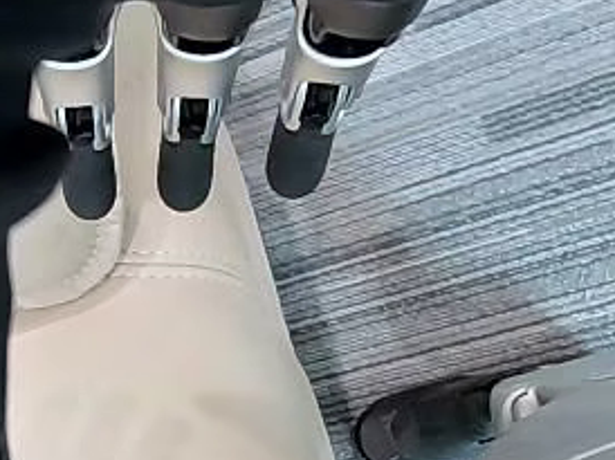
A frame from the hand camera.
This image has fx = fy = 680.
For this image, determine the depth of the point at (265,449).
~24.8 cm.

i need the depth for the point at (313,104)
~15.8 cm.

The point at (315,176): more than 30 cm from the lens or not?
No.

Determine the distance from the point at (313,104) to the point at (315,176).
~2.8 cm.

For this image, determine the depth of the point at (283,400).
~26.9 cm.

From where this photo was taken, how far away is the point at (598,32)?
~64.2 cm.

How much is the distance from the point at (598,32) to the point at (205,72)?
~56.9 cm.

